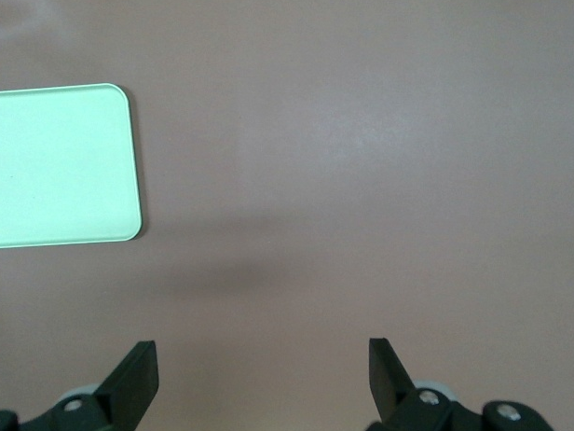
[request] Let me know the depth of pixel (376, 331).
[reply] Roughly 63.7 centimetres.
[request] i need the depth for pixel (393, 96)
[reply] Roughly 58.6 centimetres.
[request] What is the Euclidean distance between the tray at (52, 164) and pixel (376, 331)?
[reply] Roughly 63.4 centimetres.
